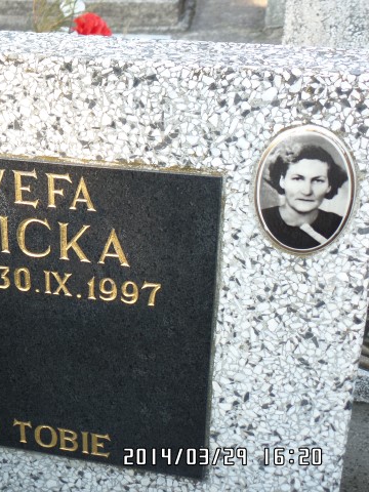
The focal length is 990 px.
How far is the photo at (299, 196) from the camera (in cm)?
98.3
